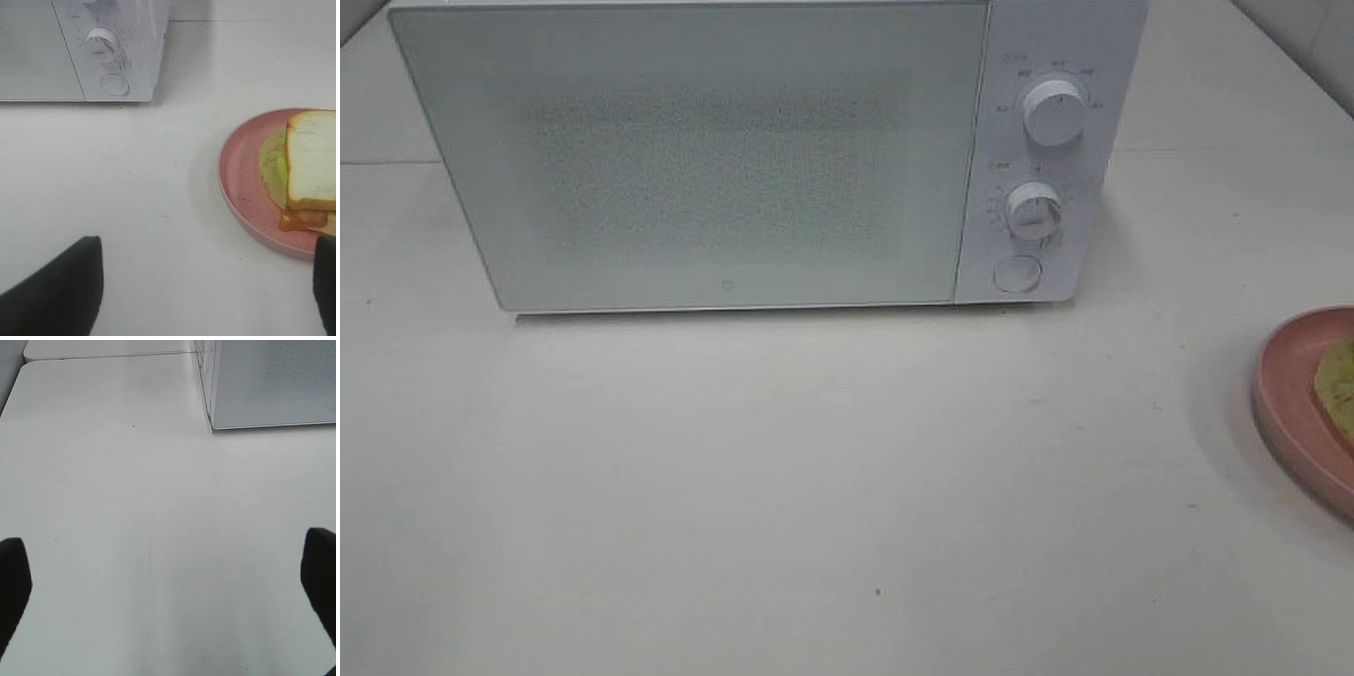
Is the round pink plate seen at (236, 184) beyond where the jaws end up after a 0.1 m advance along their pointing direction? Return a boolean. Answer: true
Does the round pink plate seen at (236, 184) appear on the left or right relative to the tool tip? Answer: right
